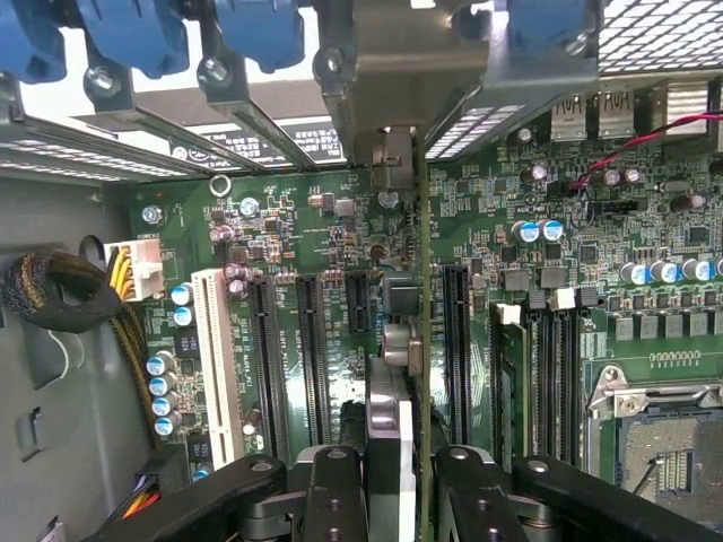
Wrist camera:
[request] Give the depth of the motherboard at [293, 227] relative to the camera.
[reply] Around 187 mm.
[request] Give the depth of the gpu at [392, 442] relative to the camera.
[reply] Around 107 mm.
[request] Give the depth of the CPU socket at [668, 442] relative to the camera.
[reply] Around 195 mm.
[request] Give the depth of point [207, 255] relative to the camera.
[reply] Around 188 mm.
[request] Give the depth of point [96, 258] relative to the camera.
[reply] Around 176 mm.
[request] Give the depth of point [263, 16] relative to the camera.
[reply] Around 64 mm.
